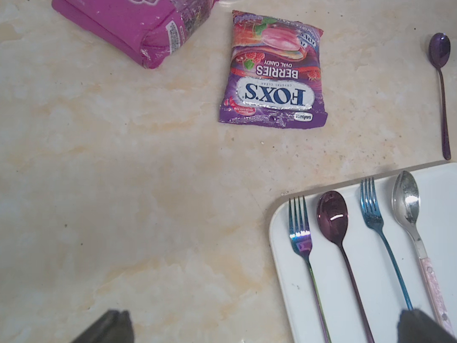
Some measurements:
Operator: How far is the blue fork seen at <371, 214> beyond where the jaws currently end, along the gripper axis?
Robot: 20.0 cm
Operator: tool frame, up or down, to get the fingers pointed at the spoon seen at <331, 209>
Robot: down
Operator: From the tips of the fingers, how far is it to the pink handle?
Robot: 31.0 cm
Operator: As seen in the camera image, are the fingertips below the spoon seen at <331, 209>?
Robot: yes
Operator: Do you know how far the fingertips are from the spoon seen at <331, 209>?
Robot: 22.4 cm
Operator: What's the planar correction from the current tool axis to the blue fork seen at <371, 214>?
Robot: 13.8 cm to the right; 12.3 cm down
